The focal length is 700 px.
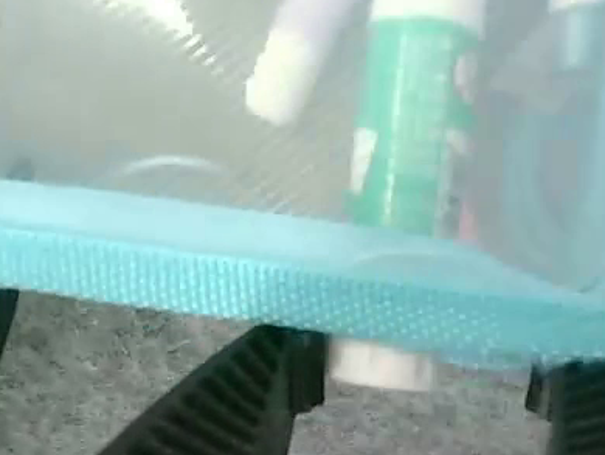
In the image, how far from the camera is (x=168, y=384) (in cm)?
25.0

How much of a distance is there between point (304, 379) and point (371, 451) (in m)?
0.15

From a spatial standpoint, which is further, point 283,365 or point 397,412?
point 397,412

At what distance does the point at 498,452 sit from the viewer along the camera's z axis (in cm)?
24.3

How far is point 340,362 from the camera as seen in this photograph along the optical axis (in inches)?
4.62

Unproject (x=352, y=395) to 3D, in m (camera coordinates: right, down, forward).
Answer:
(0.017, 0.058, 0.242)

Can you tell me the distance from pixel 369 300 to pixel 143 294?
0.139 ft

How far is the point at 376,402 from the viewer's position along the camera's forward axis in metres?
0.24

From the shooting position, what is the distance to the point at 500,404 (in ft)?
0.77

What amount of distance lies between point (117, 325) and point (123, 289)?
0.400 feet

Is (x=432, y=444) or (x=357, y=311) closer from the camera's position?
(x=357, y=311)

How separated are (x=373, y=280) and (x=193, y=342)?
146 mm

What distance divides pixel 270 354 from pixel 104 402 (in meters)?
0.17

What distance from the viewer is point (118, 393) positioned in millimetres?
255

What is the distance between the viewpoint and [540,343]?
106mm

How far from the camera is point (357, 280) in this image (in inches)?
4.24

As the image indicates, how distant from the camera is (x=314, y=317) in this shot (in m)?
0.11

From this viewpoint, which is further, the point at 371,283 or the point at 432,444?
the point at 432,444

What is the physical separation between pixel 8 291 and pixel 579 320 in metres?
0.11

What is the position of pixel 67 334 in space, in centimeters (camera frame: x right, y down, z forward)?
(-7.8, 3.6, 24.9)

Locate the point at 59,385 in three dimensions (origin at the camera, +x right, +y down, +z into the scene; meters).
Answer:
(-0.083, 0.055, 0.257)
